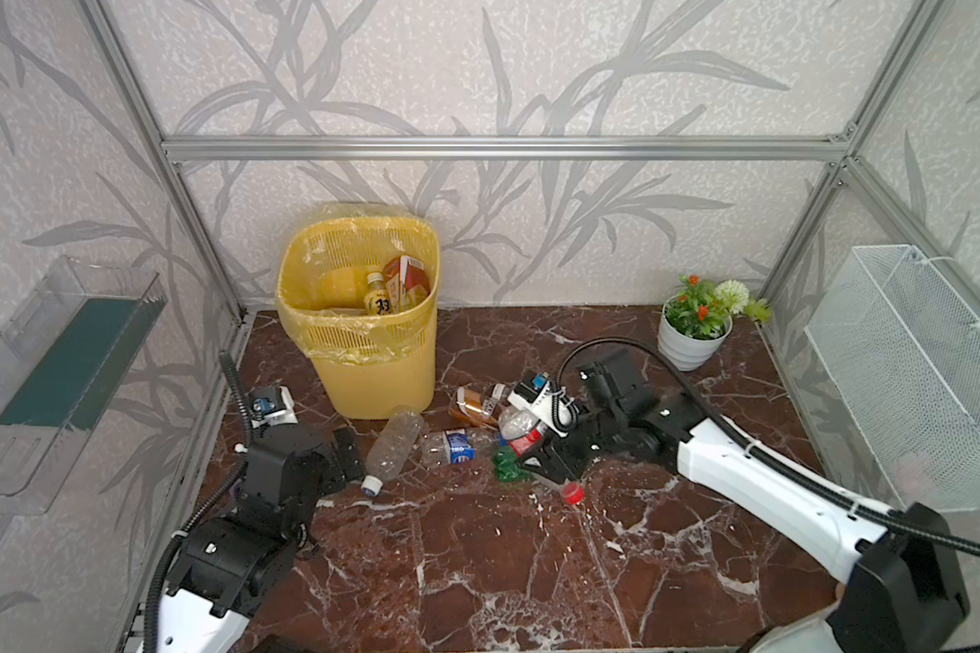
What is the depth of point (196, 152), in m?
0.95
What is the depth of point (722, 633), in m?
0.81
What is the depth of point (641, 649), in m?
0.80
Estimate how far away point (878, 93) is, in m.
0.88
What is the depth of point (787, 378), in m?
1.17
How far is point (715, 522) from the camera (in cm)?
91.7
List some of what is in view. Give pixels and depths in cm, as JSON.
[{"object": "white wire mesh basket", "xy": [957, 420], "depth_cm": 63.2}, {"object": "white pot with flowers", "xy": [694, 322], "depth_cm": 105.2}, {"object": "clear crushed bottle white cap", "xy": [394, 447], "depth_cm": 95.1}]
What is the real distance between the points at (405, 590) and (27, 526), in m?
0.51
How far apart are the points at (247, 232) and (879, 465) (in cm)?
115.2
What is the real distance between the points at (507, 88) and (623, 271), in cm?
48.0
